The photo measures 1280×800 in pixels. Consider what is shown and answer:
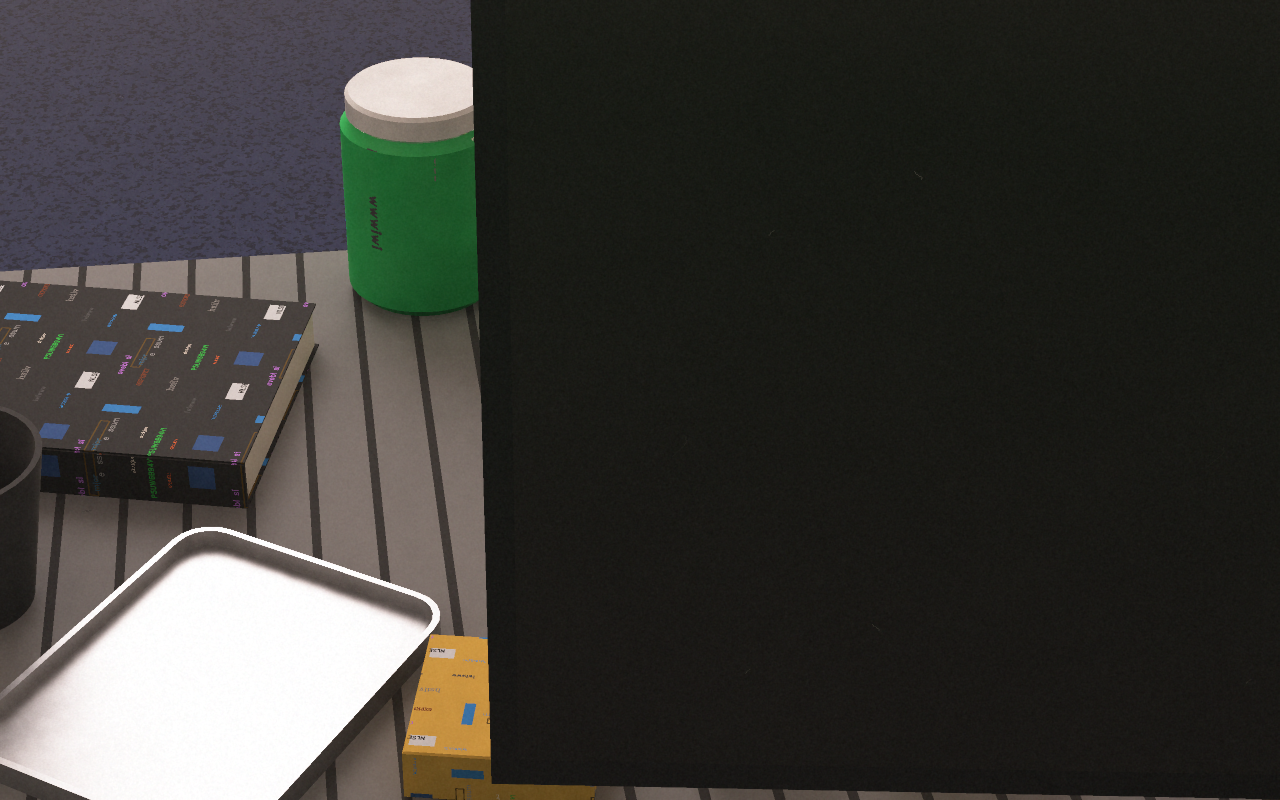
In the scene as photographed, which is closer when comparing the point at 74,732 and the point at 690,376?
the point at 690,376

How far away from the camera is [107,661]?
100.5 cm

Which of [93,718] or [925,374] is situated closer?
[925,374]

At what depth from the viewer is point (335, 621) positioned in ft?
3.382

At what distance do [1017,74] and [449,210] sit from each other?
0.652 metres

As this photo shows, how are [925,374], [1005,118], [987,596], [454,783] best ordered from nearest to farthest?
[1005,118]
[925,374]
[987,596]
[454,783]

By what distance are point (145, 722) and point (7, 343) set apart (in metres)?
0.290

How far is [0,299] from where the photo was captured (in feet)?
3.987

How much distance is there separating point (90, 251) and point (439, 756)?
179.1 cm

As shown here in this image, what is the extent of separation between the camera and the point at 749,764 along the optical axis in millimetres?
735

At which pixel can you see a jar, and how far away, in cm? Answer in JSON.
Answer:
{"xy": [411, 185], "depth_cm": 120.8}

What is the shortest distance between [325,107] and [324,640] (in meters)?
1.978

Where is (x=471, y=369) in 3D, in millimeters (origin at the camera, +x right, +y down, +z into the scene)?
(-90, -16, 1214)

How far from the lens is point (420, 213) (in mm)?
1217

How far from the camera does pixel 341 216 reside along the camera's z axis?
8.796ft

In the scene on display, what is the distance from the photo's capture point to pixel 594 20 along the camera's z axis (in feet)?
1.947

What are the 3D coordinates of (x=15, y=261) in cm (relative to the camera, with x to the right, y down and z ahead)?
(-70.7, -15.7, 258.1)

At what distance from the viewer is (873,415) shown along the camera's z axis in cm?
66.0
